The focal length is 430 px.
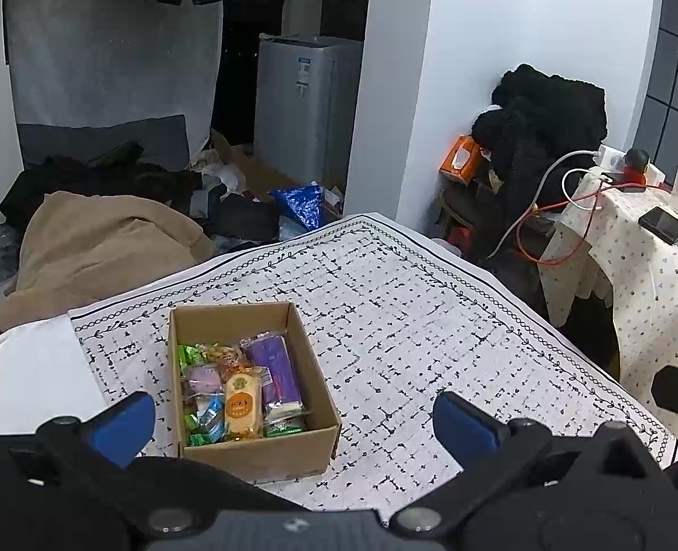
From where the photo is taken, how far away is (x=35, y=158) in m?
1.485

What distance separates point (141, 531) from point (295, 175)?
1.840m

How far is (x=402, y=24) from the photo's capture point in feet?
3.449

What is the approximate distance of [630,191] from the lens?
73.9cm

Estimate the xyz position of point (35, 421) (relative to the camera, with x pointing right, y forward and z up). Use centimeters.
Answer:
(-38.2, 41.5, -18.5)

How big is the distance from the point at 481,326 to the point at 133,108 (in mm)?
1889

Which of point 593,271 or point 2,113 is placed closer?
point 593,271

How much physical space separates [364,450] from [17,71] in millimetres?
1940

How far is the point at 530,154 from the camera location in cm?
106.1

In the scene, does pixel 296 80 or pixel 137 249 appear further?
pixel 296 80

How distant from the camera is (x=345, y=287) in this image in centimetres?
74.6

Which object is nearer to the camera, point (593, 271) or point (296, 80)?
point (593, 271)

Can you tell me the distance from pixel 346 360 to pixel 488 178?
91.9 centimetres

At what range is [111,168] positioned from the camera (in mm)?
1604

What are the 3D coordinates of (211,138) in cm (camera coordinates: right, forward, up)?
(-68.2, 215.4, 75.5)

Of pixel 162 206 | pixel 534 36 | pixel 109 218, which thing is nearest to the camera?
pixel 109 218

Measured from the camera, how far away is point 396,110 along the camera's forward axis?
3.875 ft

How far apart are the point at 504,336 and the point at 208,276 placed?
0.522 meters

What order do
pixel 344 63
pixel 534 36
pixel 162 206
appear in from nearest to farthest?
pixel 162 206
pixel 534 36
pixel 344 63

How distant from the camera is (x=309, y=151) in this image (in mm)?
1703

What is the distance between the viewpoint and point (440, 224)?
54.67 inches

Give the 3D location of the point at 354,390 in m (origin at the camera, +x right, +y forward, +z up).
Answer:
(0.023, 0.566, -0.156)

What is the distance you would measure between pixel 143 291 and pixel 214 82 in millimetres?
1735
